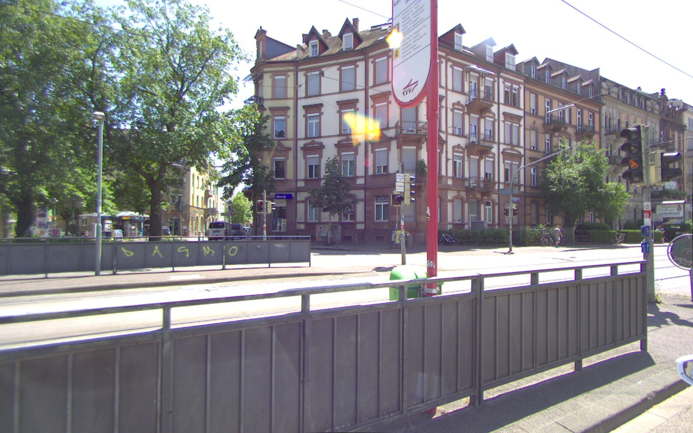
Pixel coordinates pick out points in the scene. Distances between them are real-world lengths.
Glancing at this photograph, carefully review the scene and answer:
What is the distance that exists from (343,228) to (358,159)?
228 inches

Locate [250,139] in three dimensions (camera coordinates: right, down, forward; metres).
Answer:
(-8.25, -6.38, 29.76)

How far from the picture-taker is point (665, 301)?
662 centimetres

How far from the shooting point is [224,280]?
29.8ft

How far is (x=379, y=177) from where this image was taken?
29015 millimetres

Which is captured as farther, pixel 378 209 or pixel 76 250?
pixel 378 209

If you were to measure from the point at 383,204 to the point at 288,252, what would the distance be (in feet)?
60.2

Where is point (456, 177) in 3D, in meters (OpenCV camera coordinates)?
(9.35, -3.48, 30.87)

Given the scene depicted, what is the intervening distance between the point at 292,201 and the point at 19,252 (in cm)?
2385

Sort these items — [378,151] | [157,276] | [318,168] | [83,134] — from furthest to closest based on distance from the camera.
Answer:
[318,168]
[378,151]
[83,134]
[157,276]

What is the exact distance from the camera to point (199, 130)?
14849 millimetres

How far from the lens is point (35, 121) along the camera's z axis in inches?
650

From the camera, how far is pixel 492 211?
3310 cm

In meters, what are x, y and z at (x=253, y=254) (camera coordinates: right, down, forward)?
(-3.09, 1.11, 11.50)

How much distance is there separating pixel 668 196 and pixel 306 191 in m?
49.8

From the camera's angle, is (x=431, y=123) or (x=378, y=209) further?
(x=378, y=209)

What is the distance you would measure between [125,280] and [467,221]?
93.0 feet

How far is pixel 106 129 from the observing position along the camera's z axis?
17.0 metres

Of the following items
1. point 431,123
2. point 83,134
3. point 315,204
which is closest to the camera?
point 431,123

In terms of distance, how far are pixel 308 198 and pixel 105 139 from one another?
693 inches

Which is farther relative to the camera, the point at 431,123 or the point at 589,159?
the point at 589,159

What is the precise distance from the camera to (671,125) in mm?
54536

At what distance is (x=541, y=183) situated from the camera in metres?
34.3
